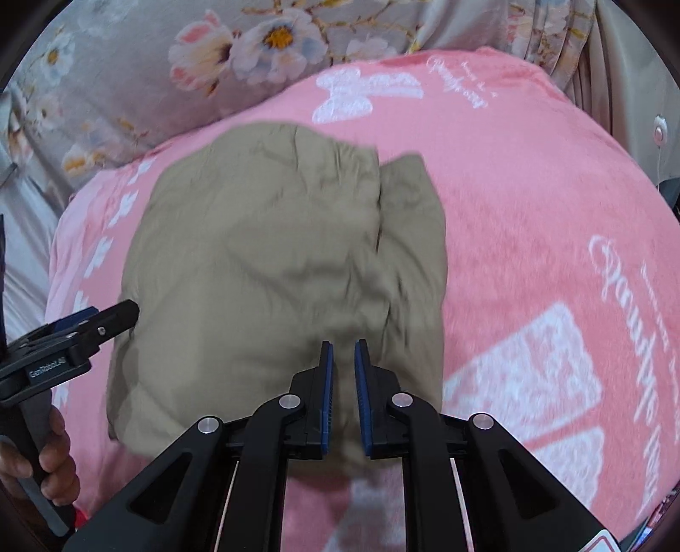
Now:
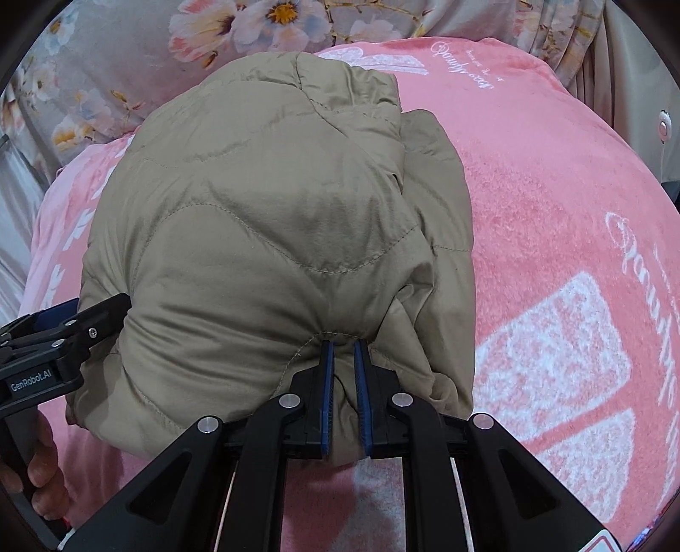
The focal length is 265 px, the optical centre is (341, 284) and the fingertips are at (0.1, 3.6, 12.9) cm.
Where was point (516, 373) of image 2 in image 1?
[483, 398]
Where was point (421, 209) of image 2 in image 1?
[398, 266]
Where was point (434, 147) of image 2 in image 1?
[415, 199]
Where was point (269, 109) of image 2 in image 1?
[270, 187]
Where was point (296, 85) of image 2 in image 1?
[293, 163]
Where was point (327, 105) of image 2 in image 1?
[317, 184]
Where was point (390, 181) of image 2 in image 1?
[366, 249]
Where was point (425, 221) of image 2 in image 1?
[400, 277]
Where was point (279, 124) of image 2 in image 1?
[278, 202]
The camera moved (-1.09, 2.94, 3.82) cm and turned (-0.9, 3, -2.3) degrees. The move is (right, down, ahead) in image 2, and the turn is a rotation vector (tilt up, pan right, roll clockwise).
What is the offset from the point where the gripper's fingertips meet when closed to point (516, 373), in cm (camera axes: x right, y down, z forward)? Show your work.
Match in image 1: (483, 398)
Lens distortion: too large to triangulate
Estimated depth: about 11.5 cm
Right of the camera: about 9.5 cm
Down from the camera: about 4.8 cm
From the fingertips = (right, down, depth) - fingertips = (9.5, 4.8, 11.5) - (0.1, 3.6, 12.9) = (9.4, 1.2, -1.4) cm
Is that point where the fingertips would close? no
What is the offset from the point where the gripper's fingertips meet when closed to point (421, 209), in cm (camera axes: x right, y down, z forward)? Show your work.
Match in image 1: (398, 266)
Lens distortion: too large to triangulate
Estimated depth: about 13.4 cm
Right of the camera: about 4.3 cm
Down from the camera: about -4.1 cm
From the fingertips = (right, down, depth) - fingertips = (4.3, -4.1, 13.4) - (0.1, 3.6, 12.9) = (4.2, -7.7, 0.5) cm
Is that point where the fingertips would close? no
